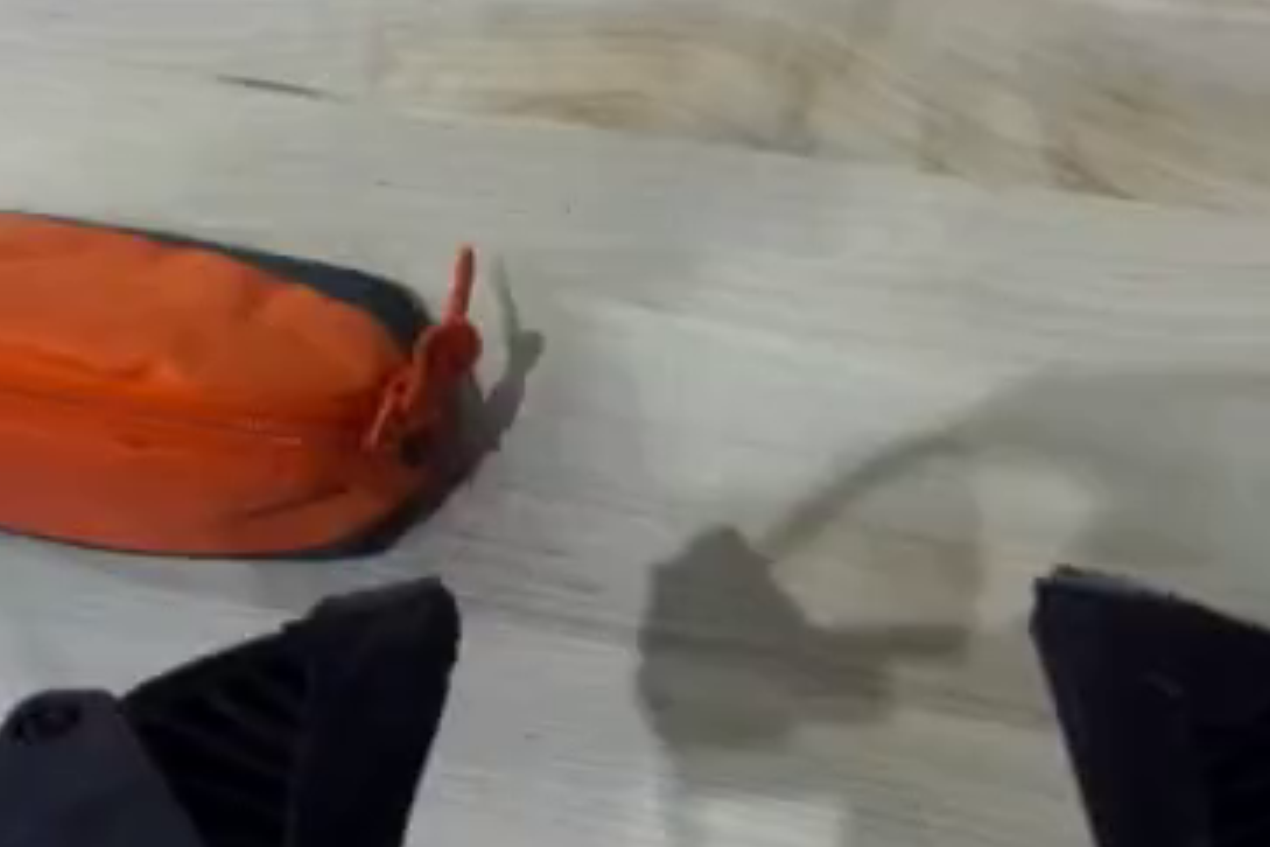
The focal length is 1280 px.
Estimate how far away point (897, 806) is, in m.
0.333
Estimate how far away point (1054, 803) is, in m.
0.326
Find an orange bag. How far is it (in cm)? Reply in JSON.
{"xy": [85, 383], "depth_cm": 26.8}
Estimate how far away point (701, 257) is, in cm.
33.9
